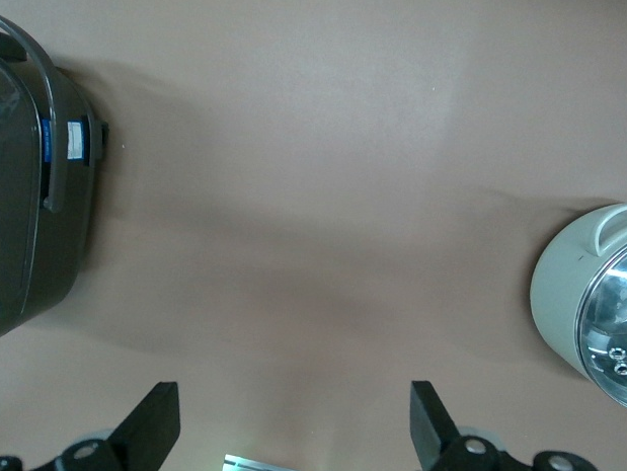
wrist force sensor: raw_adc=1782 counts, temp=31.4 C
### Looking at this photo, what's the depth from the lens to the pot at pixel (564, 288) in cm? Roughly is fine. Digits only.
48

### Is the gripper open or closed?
The gripper is open.

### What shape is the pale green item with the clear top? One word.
Round

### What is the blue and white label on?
It is on the side of the dark container with a handle.

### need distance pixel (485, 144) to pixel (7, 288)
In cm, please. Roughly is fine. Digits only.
62

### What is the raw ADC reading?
1782 counts

